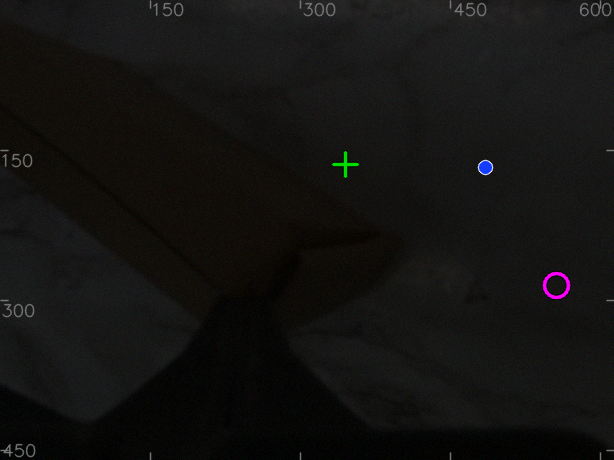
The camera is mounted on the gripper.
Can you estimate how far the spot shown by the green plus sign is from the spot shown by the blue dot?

4.6 cm

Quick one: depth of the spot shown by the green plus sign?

22.6 cm

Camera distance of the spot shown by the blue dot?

20.6 cm

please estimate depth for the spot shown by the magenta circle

20.2 cm

